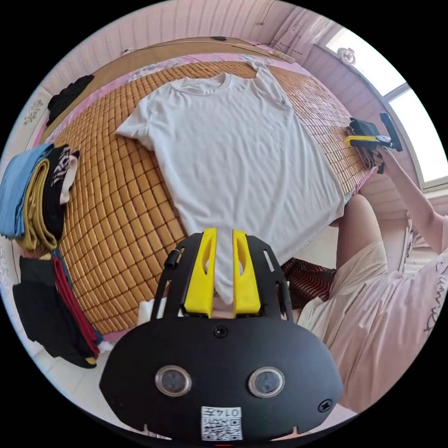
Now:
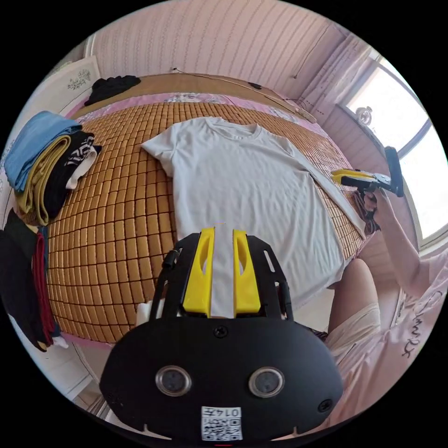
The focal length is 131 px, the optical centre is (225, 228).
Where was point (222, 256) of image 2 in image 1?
[219, 208]
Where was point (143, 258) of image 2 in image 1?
[150, 232]
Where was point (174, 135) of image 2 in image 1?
[144, 110]
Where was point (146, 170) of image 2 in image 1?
[128, 152]
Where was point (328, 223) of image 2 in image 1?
[321, 159]
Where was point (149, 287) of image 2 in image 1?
[162, 257]
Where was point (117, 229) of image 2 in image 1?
[120, 216]
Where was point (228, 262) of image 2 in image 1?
[226, 212]
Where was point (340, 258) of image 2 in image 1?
[339, 194]
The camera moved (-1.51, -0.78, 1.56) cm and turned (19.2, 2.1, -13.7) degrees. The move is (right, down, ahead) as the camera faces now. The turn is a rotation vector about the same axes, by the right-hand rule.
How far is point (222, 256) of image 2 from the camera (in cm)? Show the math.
Same point in image 1: (219, 208)
Lens distortion: small
Without the rotation = (219, 208) rotated by (-19.2, -2.1, 13.7) degrees = (214, 250)
Shift in x = 214 - 222 = -8 px, too small to triangulate
Depth ≈ 24.2 cm
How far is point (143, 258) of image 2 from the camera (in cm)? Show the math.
Same point in image 1: (150, 232)
Lens distortion: too large to triangulate
Depth ≈ 20.7 cm
